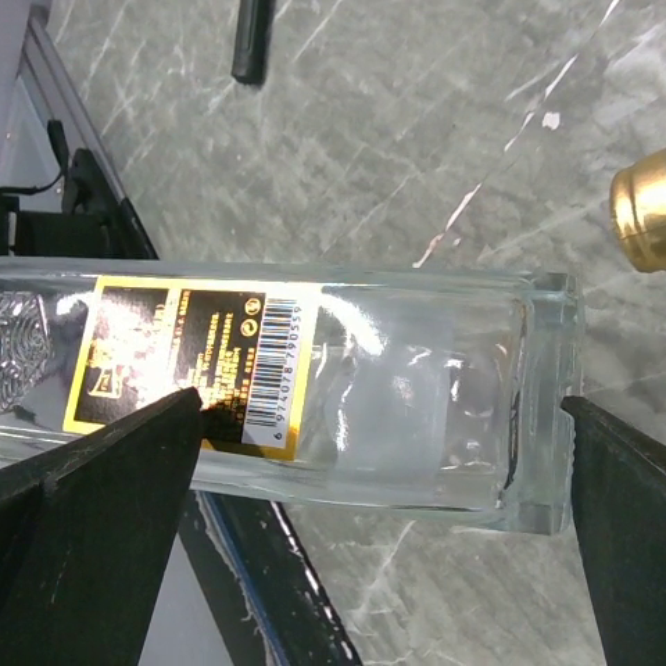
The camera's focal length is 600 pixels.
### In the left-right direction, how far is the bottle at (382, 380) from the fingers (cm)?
0.2cm to the right

